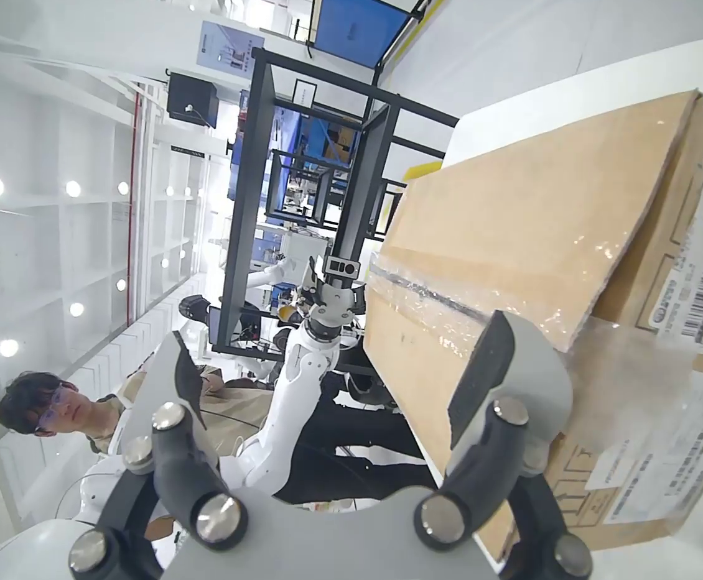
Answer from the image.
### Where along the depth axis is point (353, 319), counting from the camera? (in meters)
0.512 m

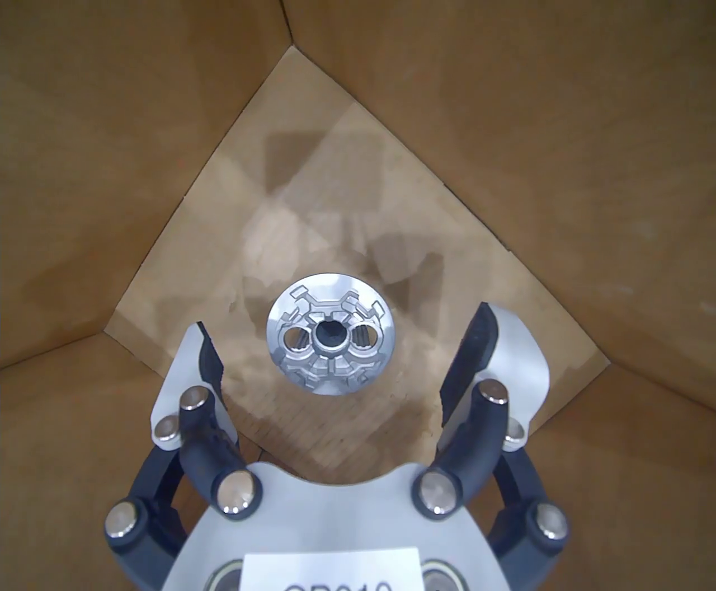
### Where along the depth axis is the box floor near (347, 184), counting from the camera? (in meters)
0.160 m

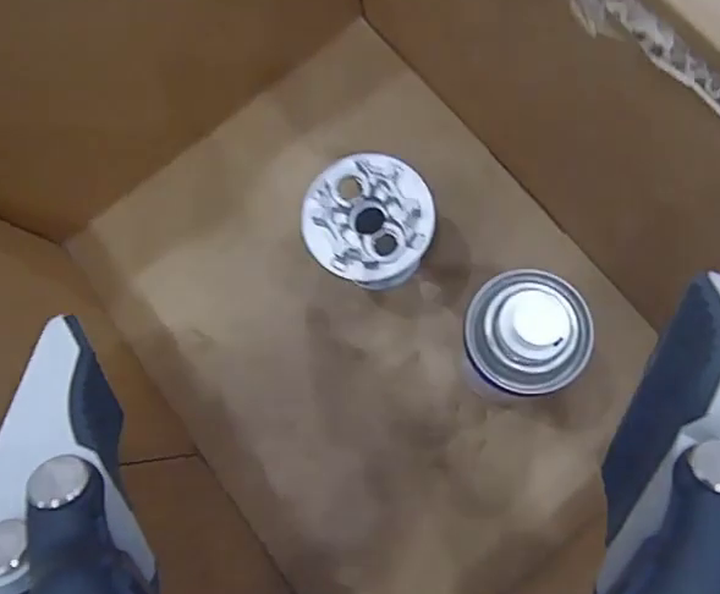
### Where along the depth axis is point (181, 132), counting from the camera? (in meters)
0.324 m

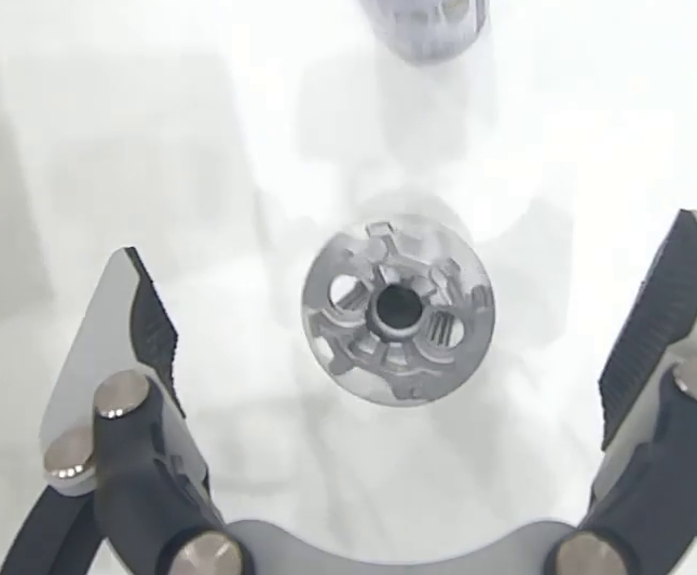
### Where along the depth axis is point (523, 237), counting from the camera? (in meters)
0.195 m

